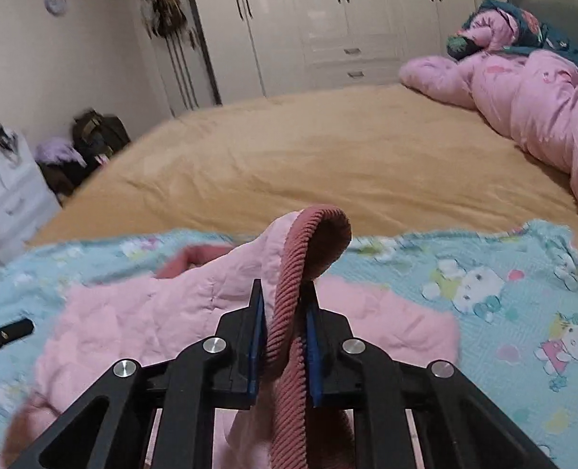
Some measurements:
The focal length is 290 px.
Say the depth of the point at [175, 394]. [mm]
approximately 59 millimeters

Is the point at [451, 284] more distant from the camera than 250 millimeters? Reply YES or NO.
YES

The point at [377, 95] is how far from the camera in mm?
approximately 1188 millimeters

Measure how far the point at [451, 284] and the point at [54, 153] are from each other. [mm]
approximately 2011 millimeters

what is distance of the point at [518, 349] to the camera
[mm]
approximately 250 millimeters

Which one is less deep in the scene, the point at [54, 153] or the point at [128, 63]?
the point at [54, 153]

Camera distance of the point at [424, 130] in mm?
approximately 798 millimeters

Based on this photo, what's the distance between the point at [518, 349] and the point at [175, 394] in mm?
approximately 372 millimeters

